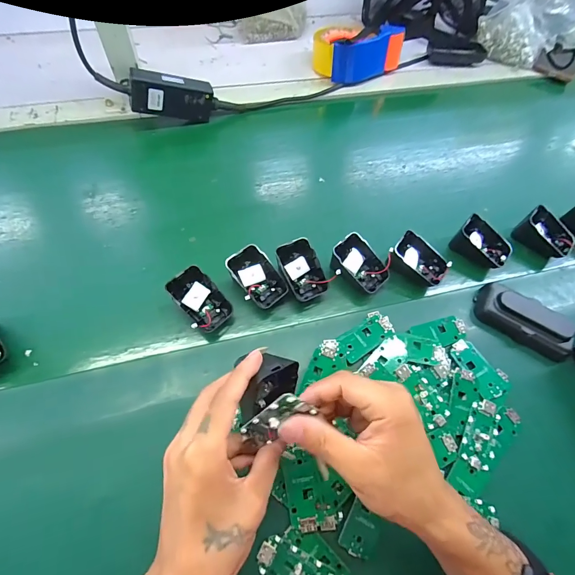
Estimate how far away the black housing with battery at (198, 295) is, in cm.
37.2
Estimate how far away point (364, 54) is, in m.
0.60
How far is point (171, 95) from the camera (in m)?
0.50
